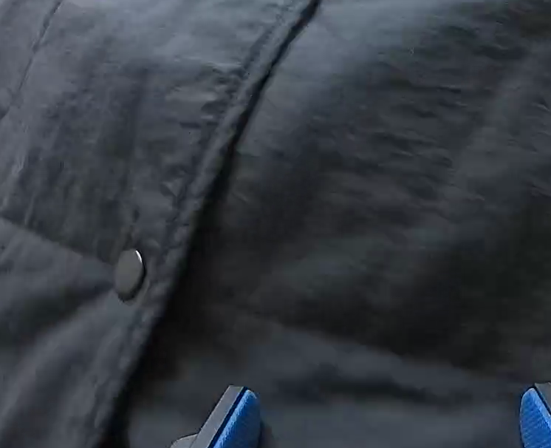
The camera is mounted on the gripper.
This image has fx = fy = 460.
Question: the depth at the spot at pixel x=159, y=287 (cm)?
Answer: 13.5cm

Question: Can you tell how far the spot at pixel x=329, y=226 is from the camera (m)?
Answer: 0.126m

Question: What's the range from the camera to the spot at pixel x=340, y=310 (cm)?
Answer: 11.8cm

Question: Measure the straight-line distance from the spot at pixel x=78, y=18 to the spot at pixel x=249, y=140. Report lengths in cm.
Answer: 15.0cm

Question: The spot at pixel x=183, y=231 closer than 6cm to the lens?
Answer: no

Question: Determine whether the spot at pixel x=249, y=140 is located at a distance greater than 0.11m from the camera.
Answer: yes

